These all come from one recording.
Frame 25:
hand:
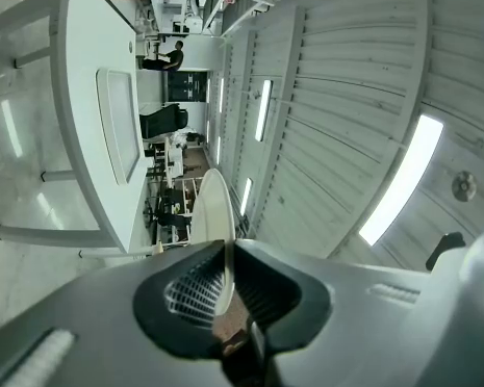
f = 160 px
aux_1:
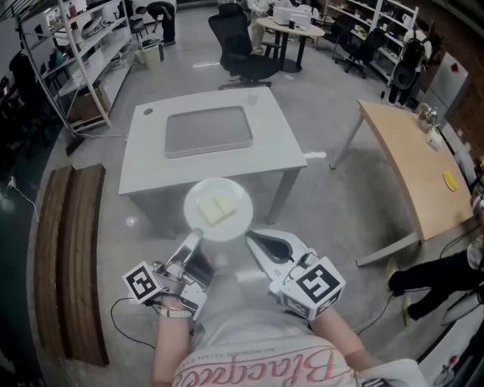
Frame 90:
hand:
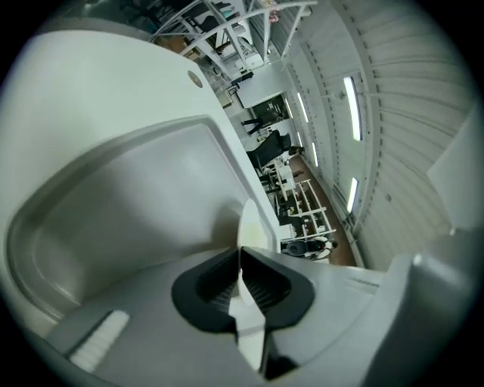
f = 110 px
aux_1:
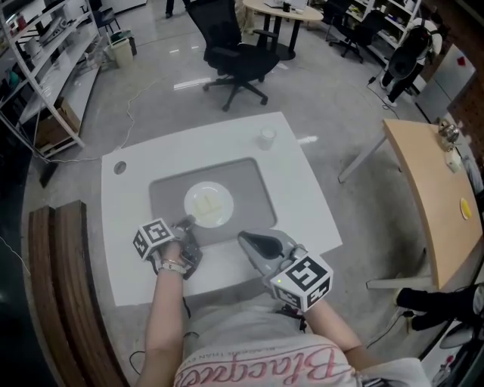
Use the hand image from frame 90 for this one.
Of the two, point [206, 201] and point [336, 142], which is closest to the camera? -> point [206, 201]
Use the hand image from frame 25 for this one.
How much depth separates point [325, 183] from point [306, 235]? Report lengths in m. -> 0.40 m
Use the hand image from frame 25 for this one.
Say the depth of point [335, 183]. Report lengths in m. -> 1.56 m
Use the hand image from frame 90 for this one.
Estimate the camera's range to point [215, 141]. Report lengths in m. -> 0.14 m
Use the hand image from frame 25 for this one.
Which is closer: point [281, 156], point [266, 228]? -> point [281, 156]
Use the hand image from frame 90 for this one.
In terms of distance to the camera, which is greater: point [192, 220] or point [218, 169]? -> point [218, 169]
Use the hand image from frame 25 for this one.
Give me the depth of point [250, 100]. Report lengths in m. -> 2.85 m
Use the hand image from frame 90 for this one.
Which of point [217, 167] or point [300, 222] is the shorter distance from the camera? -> point [217, 167]
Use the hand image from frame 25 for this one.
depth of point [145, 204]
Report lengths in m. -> 2.69 m
